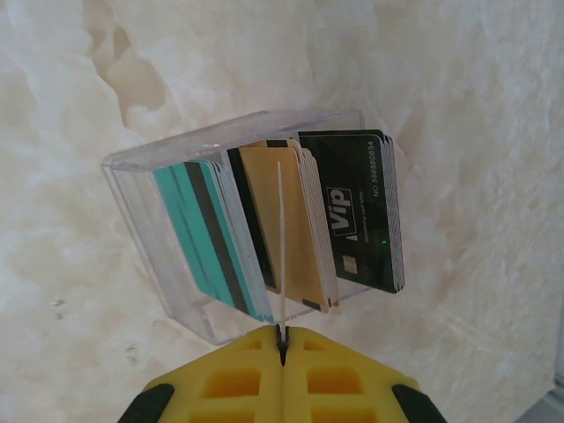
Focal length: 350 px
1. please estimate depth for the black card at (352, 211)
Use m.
It's 0.176 m away.
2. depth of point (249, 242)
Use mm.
164 mm or so.
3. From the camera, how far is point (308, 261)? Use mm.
The camera is 172 mm from point (308, 261).
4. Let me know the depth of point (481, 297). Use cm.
Estimated at 37.8 cm.
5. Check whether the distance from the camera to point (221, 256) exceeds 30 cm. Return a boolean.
False
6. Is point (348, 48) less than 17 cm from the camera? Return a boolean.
False
